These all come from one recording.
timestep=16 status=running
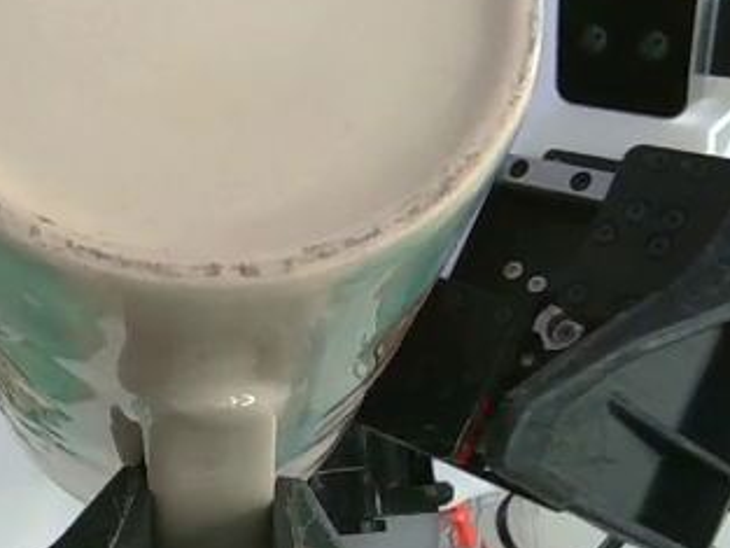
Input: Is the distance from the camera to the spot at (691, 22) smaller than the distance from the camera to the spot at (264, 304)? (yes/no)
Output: no
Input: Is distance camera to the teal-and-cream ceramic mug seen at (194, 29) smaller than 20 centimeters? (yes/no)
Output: yes
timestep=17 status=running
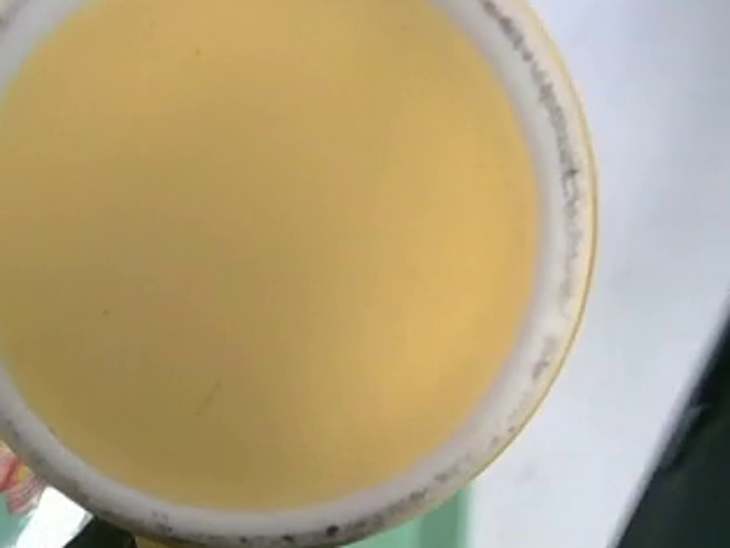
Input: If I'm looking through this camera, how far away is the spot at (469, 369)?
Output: 7.7 centimeters
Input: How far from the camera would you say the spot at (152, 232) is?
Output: 7.2 centimeters
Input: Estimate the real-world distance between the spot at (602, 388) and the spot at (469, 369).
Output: 31.2 centimeters
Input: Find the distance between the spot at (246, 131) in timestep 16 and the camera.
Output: 9.8 centimeters
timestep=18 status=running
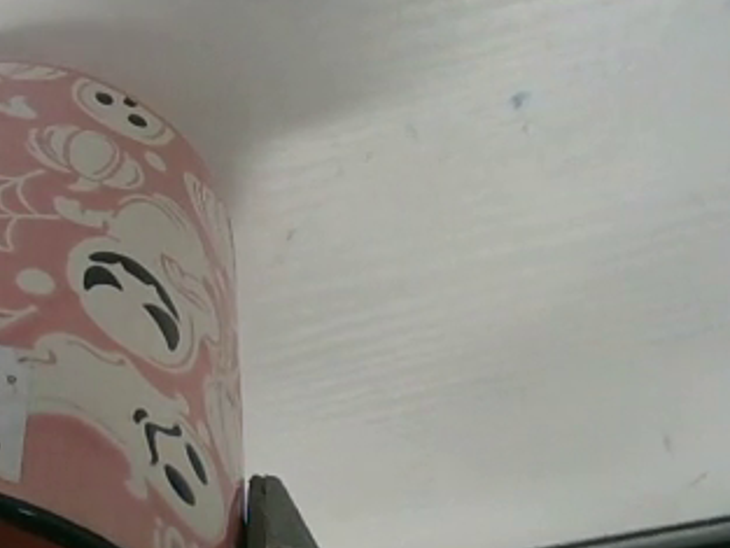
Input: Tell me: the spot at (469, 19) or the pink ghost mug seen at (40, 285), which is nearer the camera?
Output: the pink ghost mug seen at (40, 285)
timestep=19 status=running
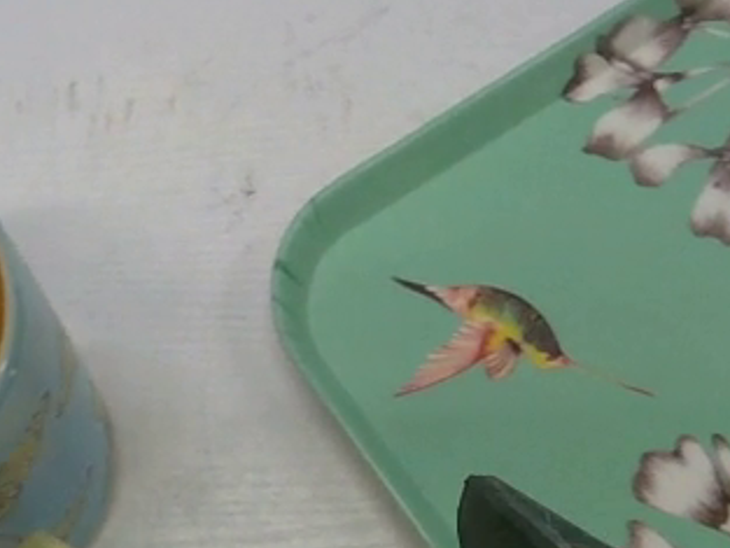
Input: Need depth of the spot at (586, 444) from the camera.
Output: 28.0 centimeters
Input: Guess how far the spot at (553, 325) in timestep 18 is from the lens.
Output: 24.1 centimeters
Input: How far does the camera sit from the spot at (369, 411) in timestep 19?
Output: 27.9 centimeters
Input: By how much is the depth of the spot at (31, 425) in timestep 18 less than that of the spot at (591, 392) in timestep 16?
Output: 9.2 centimeters
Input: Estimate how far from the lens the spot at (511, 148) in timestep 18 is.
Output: 21.4 centimeters
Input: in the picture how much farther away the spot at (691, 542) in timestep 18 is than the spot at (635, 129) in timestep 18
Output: 7.3 centimeters
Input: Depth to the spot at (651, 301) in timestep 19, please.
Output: 30.2 centimeters
